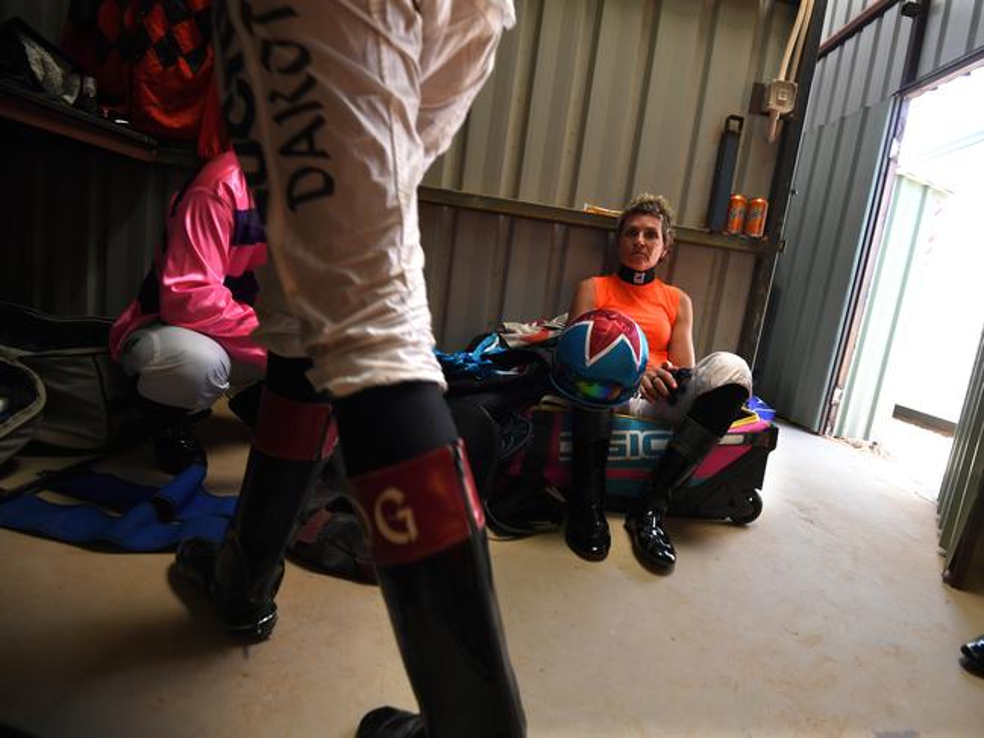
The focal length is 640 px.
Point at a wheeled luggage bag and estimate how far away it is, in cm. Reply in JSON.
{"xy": [631, 473], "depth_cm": 174.2}
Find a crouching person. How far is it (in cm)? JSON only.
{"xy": [197, 314], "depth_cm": 160.8}
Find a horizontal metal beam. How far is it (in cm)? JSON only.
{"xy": [578, 217], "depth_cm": 220.8}
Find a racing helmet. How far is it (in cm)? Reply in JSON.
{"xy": [599, 359], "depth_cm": 153.7}
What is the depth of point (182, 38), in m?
1.955
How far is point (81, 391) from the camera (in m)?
1.601
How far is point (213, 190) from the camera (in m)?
1.628
